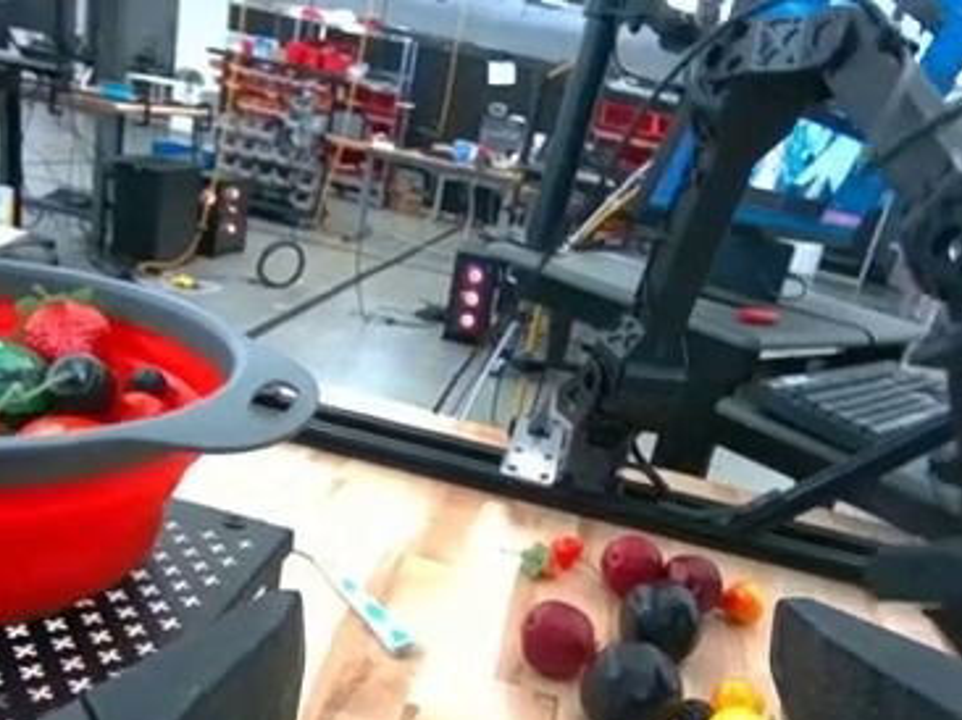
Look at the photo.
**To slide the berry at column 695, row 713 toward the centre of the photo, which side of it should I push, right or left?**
Right.

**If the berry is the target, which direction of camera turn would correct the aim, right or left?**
Right.

